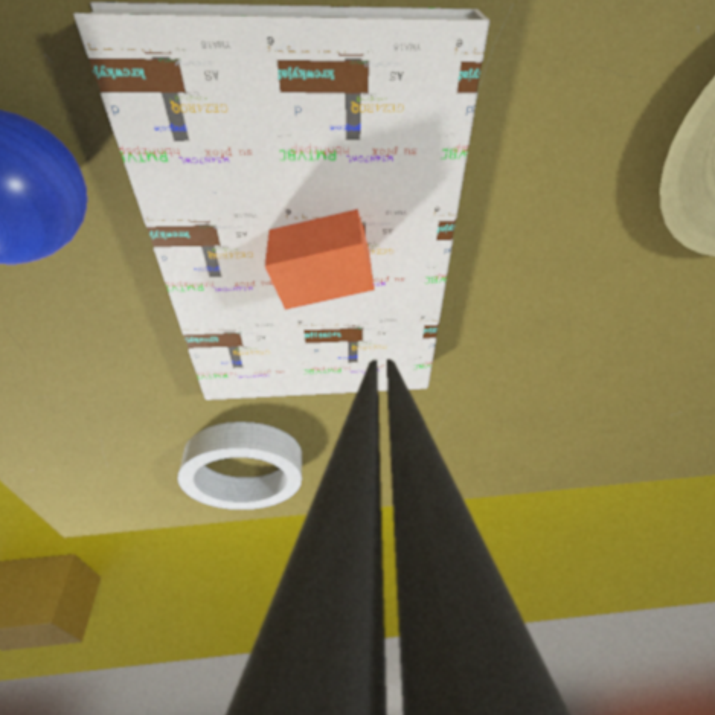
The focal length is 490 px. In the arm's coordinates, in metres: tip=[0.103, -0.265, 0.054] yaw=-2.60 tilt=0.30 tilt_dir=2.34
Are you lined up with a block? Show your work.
Block: at (319, 259)
Where the gripper would land: (350, 129)
Offset right in the image ≈ -0.019 m
Offset up in the image ≈ -0.046 m
Image right, in the arm's axes = (cos(yaw), sin(yaw)) = (cos(-2.60), sin(-2.60)) = (-0.857, -0.516)
Image up, in the arm's axes = (-sin(yaw), cos(yaw)) = (0.516, -0.857)
Move = offset right × image right + offset up × image up = -0.019 × (-0.857, -0.516) + (-0.046) × (0.516, -0.857) = (-0.007, 0.049) m
New position = tip + move = (0.103, -0.265) + (-0.007, 0.049) = (0.096, -0.216) m
Distance to move = √((-0.007)² + 0.049²) = 0.049 m
Lined up (within 0.02 m)? 0.049 ≥ 0.02, so no
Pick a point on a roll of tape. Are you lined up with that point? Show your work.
Roll of tape: at (241, 444)
Where the gripper would land: (350, 129)
Offset right in the image ≈ -0.100 m
Offset up in the image ≈ -0.233 m
Image right, in the arm's axes = (cos(yaw), sin(yaw)) = (cos(-2.60), sin(-2.60)) = (-0.857, -0.516)
Image up, in the arm's axes = (-sin(yaw), cos(yaw)) = (0.516, -0.857)
Move = offset right × image right + offset up × image up = -0.100 × (-0.857, -0.516) + (-0.233) × (0.516, -0.857) = (-0.035, 0.251) m
New position = tip + move = (0.103, -0.265) + (-0.035, 0.251) = (0.068, -0.014) m
Distance to move = √((-0.035)² + 0.251²) = 0.253 m
Lined up (within 0.02 m)? 0.253 ≥ 0.02, so no
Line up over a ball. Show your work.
Ball: at (11, 188)
Where the gripper would land: (350, 129)
Offset right in the image ≈ -0.130 m
Offset up in the image ≈ 0.001 m
Image right, in the arm's axes = (cos(yaw), sin(yaw)) = (cos(-2.60), sin(-2.60)) = (-0.857, -0.516)
Image up, in the arm's axes = (-sin(yaw), cos(yaw)) = (0.516, -0.857)
Move = offset right × image right + offset up × image up = -0.130 × (-0.857, -0.516) + 0.001 × (0.516, -0.857) = (0.112, 0.066) m
New position = tip + move = (0.103, -0.265) + (0.112, 0.066) = (0.215, -0.199) m
Distance to move = √(0.112² + 0.066²) = 0.130 m
Already lined up (within 0.02 m)? 0.130 ≥ 0.02, so no
